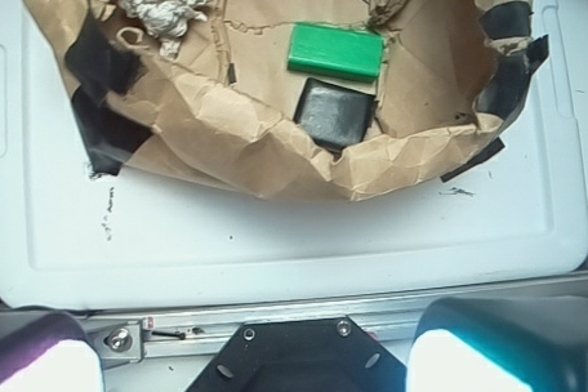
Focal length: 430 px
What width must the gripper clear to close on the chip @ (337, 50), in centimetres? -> 3.3 cm.
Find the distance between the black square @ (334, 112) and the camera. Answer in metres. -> 0.278 m.
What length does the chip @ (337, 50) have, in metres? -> 0.062 m.
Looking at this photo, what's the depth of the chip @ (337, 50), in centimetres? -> 28.1 cm.
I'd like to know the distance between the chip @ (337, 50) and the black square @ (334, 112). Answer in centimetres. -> 4.2 cm.
